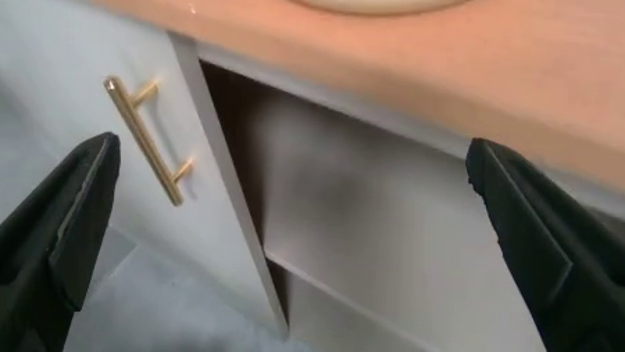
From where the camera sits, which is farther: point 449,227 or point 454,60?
point 449,227

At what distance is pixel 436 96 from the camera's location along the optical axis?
6.17 inches

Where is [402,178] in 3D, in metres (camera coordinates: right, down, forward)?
(0.106, 0.003, 0.559)

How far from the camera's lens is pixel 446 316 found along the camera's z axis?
1.524 ft

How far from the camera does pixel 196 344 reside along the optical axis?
33.30 inches

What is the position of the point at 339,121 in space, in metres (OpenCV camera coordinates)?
(0.035, -0.073, 0.614)

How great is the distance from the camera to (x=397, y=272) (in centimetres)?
49.4

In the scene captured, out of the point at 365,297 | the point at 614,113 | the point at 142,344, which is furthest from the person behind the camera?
the point at 142,344

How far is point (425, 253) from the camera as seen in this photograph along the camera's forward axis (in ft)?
1.650

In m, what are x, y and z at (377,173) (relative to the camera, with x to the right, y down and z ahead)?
(0.077, -0.004, 0.566)

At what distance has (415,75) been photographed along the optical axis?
15.9cm

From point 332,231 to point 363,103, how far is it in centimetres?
35.2

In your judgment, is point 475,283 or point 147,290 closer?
point 475,283

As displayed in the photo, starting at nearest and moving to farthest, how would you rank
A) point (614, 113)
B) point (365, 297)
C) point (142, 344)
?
point (614, 113)
point (365, 297)
point (142, 344)

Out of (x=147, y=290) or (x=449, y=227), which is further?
(x=147, y=290)

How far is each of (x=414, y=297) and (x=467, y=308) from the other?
5.0 centimetres

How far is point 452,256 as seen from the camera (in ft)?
1.641

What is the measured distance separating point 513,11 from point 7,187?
728mm

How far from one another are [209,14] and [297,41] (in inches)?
1.68

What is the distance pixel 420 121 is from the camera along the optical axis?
174 mm

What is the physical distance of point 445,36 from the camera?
0.558ft

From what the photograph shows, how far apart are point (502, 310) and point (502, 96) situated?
370 mm

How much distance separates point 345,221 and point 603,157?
396mm
